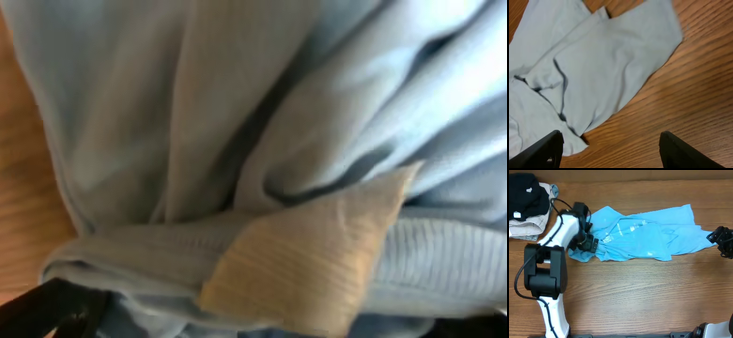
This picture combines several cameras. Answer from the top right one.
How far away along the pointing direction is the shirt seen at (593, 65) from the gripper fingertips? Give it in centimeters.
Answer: That'd be 15.6 cm.
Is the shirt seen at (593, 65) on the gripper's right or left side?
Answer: I'm going with left.
